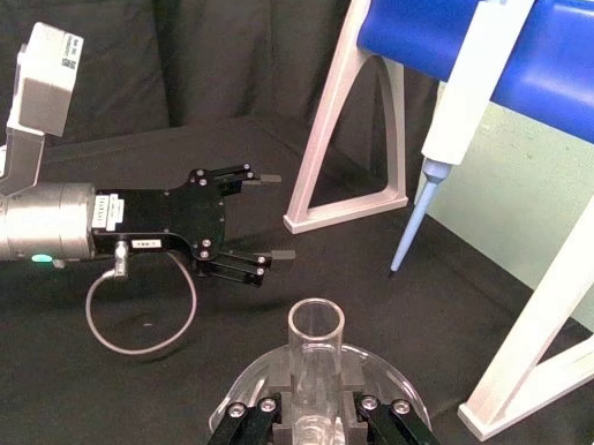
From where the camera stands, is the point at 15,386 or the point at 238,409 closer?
the point at 238,409

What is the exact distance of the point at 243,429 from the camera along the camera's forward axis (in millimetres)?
139

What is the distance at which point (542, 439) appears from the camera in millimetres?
337

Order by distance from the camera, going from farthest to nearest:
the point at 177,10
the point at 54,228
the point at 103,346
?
1. the point at 177,10
2. the point at 103,346
3. the point at 54,228

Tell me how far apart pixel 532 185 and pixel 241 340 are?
0.603 metres

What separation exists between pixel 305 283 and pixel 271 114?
17.87 inches

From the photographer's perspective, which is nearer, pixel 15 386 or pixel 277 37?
pixel 15 386

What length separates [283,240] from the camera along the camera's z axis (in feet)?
1.722

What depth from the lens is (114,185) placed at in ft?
2.008

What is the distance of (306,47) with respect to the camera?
2.575 ft

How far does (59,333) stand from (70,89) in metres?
0.254

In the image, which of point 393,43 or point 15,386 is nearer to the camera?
point 15,386

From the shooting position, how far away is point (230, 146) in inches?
28.30

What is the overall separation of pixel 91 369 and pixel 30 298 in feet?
0.387

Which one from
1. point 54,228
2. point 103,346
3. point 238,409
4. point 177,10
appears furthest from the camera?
point 177,10

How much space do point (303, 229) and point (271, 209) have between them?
0.060 metres

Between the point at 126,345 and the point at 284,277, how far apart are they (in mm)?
167

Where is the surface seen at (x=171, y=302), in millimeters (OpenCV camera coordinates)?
(-120, 77, 428)

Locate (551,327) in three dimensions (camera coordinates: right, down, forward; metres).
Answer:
(0.158, 0.066, 0.285)

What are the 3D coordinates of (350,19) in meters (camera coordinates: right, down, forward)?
(0.051, -0.195, 0.437)

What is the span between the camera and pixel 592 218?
0.259m

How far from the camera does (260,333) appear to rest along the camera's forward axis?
1.332ft

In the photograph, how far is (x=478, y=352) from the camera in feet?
1.319
